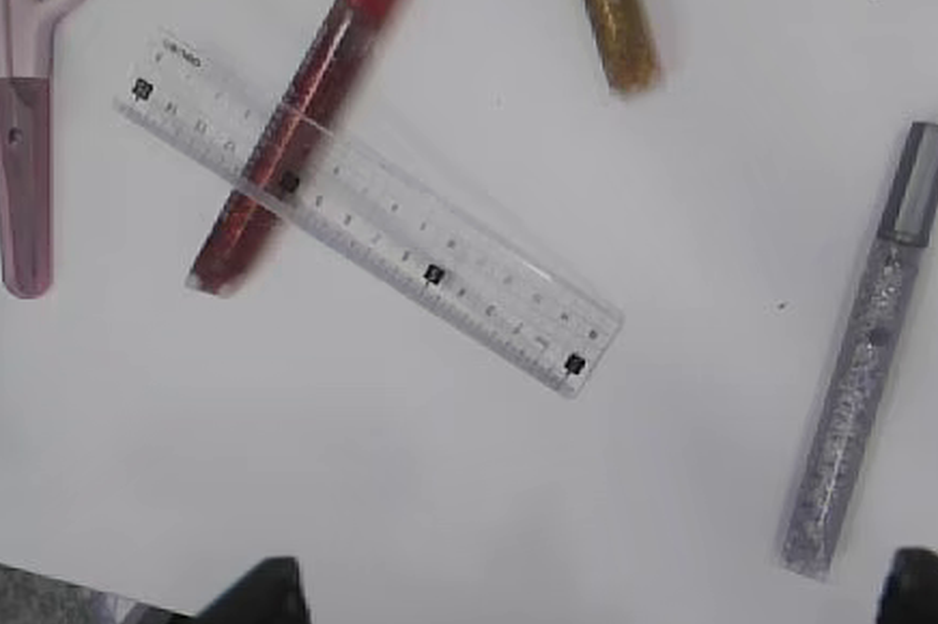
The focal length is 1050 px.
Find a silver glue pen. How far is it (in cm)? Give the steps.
Pixel: (865, 351)
Endpoints: (798, 573), (933, 124)
Size in the image = √((933 − 798)² + (573 − 124)²) = 469 px
True size ≈ 12.9 cm
Distance = focal length × true size ÷ size in the image = 1050 × 12.9 ÷ 469 = 28.9 cm
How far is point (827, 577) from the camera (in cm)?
30.8
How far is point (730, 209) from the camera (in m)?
0.303
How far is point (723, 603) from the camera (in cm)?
31.5
